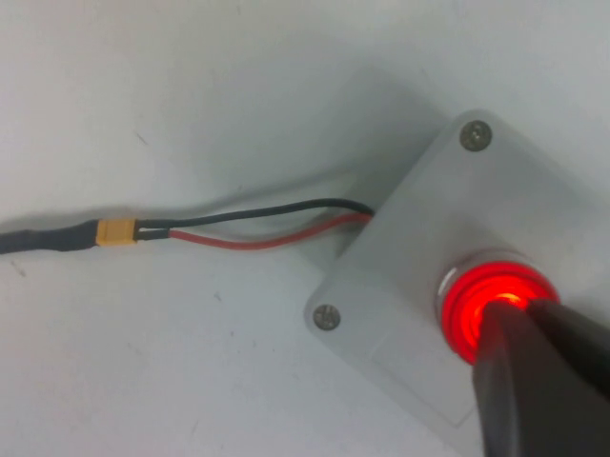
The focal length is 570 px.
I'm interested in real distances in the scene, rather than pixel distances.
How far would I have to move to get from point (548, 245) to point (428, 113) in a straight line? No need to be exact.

9 centimetres

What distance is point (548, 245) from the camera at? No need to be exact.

14 centimetres

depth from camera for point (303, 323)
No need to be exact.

23 centimetres

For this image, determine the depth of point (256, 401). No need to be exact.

24 centimetres

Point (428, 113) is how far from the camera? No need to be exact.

21 centimetres

